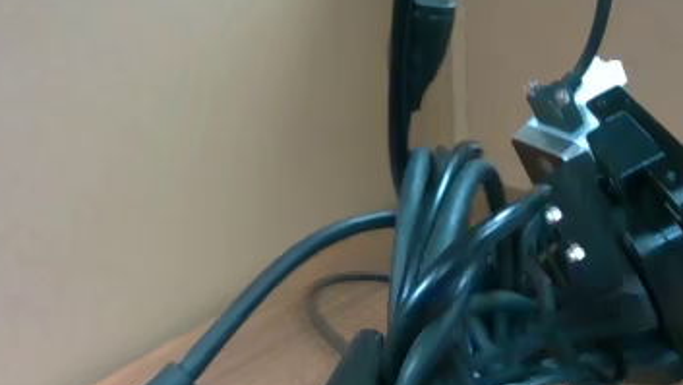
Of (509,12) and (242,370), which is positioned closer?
(242,370)

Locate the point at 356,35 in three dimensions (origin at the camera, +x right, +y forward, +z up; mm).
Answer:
(23, 872, 221)

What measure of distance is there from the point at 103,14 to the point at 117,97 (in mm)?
85

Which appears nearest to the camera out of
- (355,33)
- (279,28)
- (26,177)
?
(26,177)

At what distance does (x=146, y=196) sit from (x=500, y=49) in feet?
1.86

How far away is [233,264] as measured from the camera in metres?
0.83

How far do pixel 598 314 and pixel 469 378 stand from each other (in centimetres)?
13.3

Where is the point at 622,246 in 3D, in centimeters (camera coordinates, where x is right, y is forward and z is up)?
(8.5, 18.3, -1.7)

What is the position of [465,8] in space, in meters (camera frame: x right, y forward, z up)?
(0.199, 0.972, 0.294)

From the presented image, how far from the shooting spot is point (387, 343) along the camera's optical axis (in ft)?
0.28

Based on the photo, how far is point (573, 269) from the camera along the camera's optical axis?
0.20m

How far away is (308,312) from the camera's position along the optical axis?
0.79 m

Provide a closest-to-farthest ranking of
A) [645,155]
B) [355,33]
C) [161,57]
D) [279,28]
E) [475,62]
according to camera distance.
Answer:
[645,155]
[161,57]
[279,28]
[355,33]
[475,62]

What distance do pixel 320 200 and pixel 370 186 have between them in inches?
3.95

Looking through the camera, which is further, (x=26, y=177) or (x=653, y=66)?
(x=653, y=66)

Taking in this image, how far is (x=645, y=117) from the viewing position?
19.1 cm

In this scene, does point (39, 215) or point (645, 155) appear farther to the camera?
point (39, 215)

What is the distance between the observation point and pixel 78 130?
651 mm

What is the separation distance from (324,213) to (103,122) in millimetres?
346

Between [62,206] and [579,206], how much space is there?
58.2cm

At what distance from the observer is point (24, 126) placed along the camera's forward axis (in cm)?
61.6

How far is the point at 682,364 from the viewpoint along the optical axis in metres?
0.20

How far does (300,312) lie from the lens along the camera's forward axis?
2.597 feet
